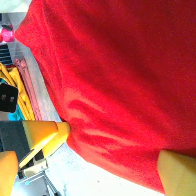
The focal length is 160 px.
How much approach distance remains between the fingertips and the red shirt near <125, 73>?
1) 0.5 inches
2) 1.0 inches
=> 2) 1.0 inches
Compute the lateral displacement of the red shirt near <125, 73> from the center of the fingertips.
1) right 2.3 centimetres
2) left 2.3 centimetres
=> 1) right 2.3 centimetres
